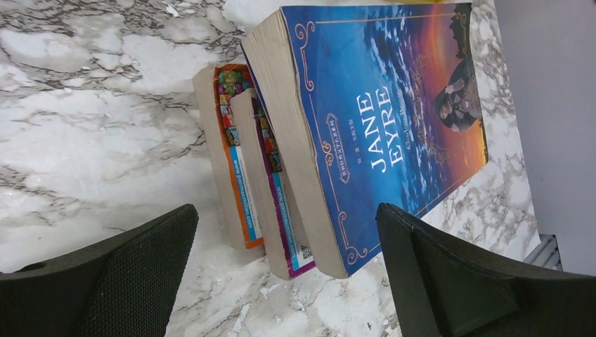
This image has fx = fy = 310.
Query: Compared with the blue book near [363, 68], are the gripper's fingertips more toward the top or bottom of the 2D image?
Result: The gripper's fingertips are closer to the bottom edge than the blue book near [363, 68].
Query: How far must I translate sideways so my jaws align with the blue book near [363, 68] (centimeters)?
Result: 4.5 cm to the right, roughly.
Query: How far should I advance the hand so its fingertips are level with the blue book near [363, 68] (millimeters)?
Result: Estimated 80 mm.
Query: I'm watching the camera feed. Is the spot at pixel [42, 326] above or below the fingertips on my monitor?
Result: The spot at pixel [42, 326] appears below the fingertips in the image.
